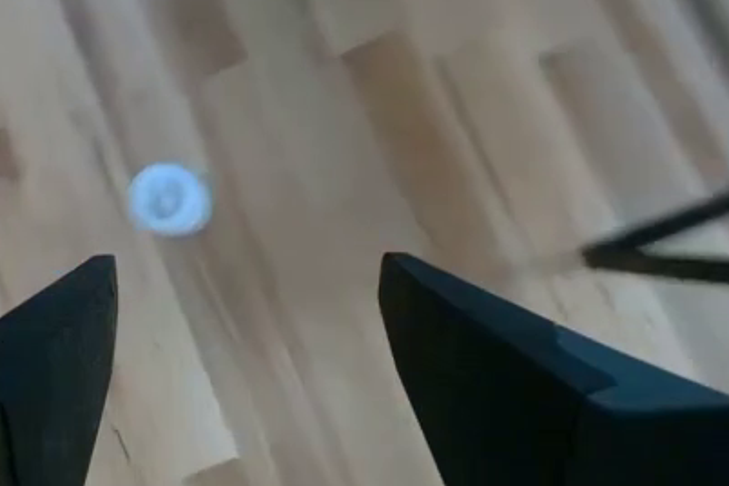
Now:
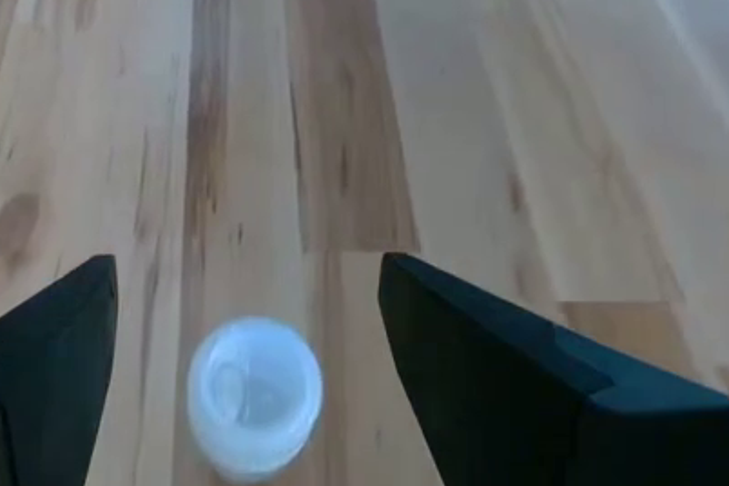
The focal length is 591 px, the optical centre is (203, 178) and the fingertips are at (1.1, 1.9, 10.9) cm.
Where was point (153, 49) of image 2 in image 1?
out of view
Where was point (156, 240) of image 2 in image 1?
[88, 120]
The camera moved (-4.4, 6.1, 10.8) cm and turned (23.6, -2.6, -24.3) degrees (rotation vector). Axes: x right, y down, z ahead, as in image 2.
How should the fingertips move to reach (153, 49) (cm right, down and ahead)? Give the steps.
Match in image 1: out of view, so can't triangulate
Estimated depth ≈ 27.5 cm
Right of the camera = (x - centre x) · depth / focal length = (153 - 203) · 27.5 / 591 = -2.3 cm
Down from the camera = (y - centre y) · depth / focal length = (49 - 178) · 27.5 / 591 = -6.0 cm
From the fingertips = (right, down, depth) - fingertips = (-2.3, -6.0, 27.5) - (1.1, 1.9, 10.9) = (-3.4, -7.9, 16.6) cm
Would closing now pinch that exact spot? no
